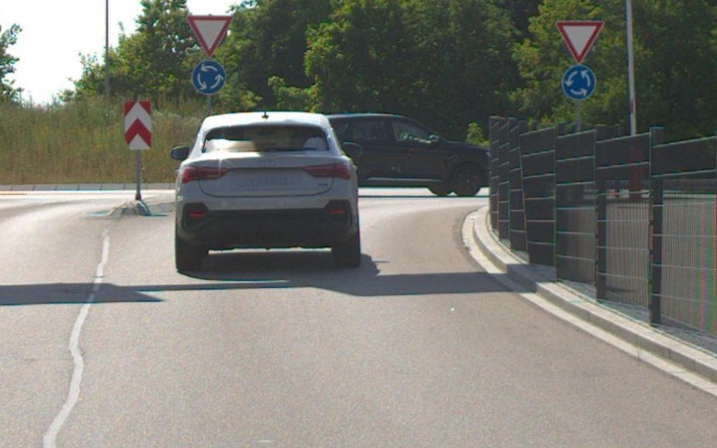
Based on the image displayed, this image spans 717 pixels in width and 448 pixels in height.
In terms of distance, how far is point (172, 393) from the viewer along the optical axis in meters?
16.9

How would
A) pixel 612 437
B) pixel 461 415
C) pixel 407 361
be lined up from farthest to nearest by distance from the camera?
1. pixel 407 361
2. pixel 461 415
3. pixel 612 437

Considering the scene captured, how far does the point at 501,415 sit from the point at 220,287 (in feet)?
36.7

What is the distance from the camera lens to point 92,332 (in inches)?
841

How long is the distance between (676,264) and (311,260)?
10.3 metres

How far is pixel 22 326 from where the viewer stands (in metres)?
22.1

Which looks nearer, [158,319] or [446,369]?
[446,369]

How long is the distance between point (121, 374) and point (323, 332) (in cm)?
326

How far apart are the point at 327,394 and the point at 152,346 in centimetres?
378

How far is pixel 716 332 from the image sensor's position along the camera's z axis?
63.9ft

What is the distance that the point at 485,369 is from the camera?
18094mm

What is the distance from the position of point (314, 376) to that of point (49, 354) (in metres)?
2.47

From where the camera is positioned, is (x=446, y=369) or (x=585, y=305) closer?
(x=446, y=369)

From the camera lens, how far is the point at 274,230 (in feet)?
92.6

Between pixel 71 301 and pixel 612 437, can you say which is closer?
pixel 612 437

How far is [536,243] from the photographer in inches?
1256

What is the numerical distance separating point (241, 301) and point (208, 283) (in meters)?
2.86

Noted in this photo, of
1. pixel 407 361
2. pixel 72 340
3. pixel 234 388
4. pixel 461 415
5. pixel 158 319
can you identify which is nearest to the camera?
pixel 461 415

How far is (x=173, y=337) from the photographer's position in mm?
20929

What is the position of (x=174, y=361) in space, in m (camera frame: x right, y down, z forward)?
(-1.19, 0.88, 19.02)

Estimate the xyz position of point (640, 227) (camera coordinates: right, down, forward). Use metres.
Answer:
(2.09, 0.03, 21.98)

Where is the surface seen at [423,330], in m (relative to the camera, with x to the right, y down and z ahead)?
(0.47, 0.76, 21.24)

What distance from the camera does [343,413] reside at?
15526mm
